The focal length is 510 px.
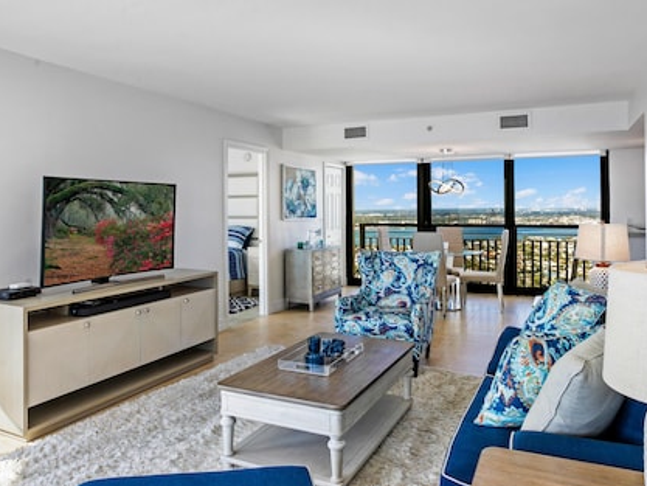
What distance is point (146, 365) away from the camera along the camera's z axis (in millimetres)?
4125

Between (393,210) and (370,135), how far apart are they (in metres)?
2.48

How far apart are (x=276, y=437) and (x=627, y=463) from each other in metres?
1.81

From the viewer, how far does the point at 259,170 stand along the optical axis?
6308 millimetres

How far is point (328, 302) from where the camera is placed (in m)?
7.24

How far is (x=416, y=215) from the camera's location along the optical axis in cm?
826

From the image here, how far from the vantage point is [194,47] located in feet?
10.8

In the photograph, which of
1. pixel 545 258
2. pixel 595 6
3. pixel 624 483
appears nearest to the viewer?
pixel 624 483

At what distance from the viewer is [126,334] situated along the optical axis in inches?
141

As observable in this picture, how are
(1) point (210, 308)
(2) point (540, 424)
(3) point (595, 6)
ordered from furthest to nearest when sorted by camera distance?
(1) point (210, 308) → (3) point (595, 6) → (2) point (540, 424)

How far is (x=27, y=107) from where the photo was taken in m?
3.47

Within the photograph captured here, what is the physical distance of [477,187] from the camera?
7799 millimetres

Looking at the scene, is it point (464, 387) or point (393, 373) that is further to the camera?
point (464, 387)

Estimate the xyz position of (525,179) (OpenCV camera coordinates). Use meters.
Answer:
(2.96, -0.94, 7.52)

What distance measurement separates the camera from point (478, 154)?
24.7ft

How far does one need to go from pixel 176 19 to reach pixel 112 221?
1563mm

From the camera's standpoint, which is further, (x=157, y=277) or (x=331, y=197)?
(x=331, y=197)

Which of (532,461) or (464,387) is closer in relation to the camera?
(532,461)

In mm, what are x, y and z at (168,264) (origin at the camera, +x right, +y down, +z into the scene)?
(-1278, 173, 4222)

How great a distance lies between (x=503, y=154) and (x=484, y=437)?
20.5 ft

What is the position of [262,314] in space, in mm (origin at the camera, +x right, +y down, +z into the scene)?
(-740, 861, 6297)

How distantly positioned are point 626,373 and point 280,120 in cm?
534

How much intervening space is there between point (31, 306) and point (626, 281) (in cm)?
303
